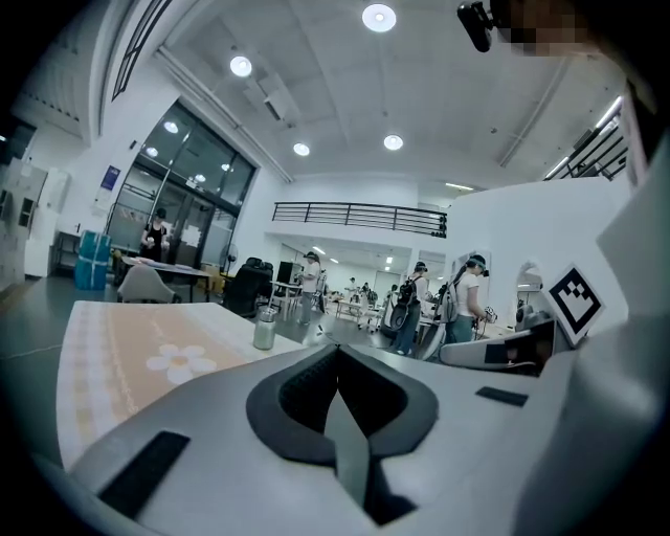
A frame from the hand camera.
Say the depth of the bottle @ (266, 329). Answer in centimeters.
49.4

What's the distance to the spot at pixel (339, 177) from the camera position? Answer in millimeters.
5451

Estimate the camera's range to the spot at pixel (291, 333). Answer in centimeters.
255.7

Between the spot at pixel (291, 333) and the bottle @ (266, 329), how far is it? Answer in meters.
2.323

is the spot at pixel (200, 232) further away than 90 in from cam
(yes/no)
Yes.

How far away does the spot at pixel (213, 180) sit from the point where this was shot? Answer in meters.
3.645

